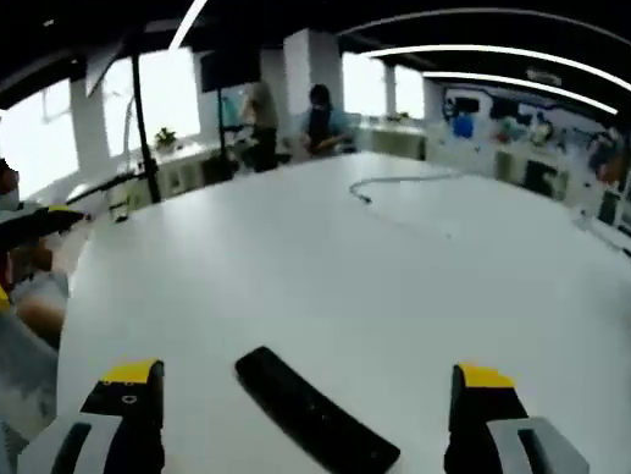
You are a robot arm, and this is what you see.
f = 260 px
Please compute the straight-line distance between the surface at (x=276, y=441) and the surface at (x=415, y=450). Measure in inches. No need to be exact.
roughly 4 in
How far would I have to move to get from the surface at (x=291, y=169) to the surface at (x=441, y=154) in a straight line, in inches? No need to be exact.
roughly 81 in
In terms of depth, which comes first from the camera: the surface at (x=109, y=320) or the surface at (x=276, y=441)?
the surface at (x=276, y=441)
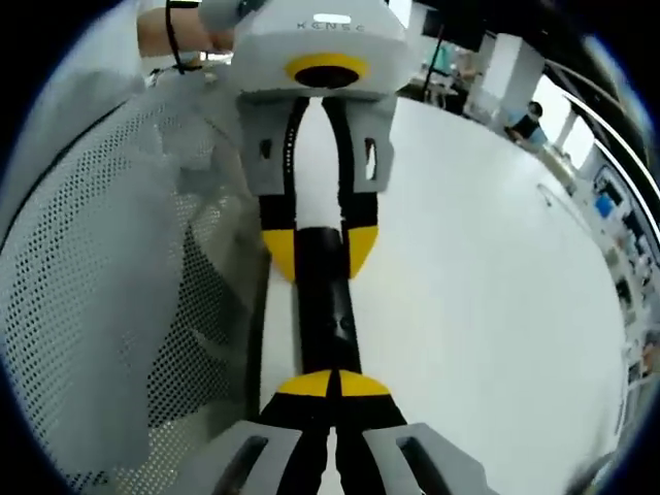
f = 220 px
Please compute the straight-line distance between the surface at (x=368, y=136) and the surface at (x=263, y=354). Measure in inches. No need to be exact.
roughly 6 in
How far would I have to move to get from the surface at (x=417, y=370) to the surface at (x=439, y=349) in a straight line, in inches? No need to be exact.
roughly 1 in
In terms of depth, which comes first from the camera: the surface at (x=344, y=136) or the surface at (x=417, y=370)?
the surface at (x=344, y=136)
